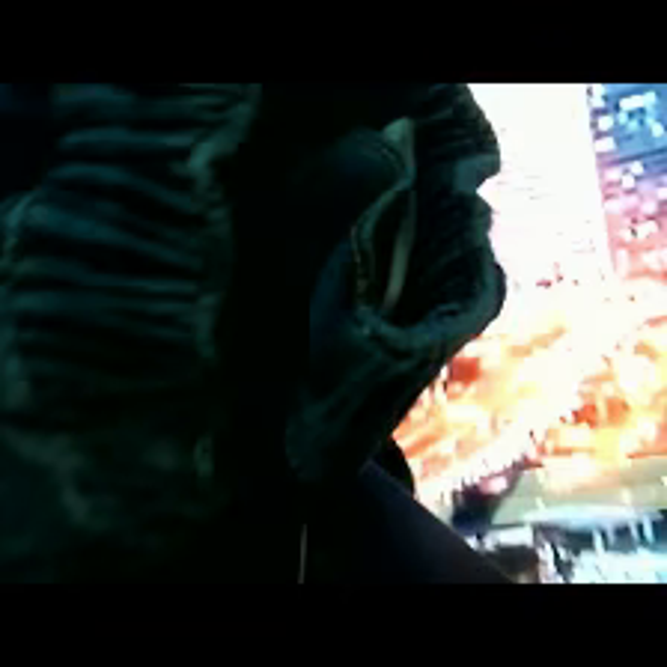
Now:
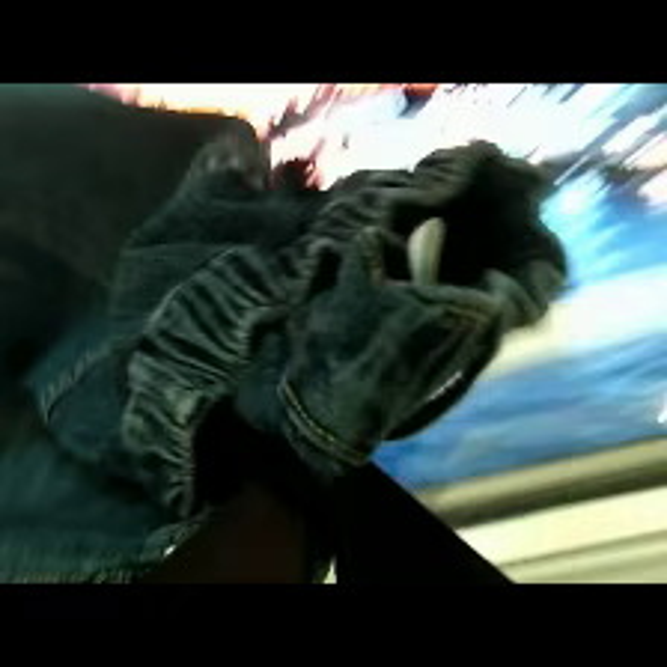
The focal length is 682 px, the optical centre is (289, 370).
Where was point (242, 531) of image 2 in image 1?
on the gripper
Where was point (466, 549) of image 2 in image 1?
on the gripper
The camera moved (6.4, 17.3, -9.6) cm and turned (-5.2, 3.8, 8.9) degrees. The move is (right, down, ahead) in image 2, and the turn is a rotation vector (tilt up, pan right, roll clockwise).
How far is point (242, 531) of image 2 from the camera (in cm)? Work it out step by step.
Same point in image 1: it moves with the camera, so can't triangulate
Estimated depth ≈ 11.4 cm
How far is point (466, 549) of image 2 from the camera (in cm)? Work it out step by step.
Same point in image 1: it moves with the camera, so can't triangulate
Estimated depth ≈ 10.9 cm
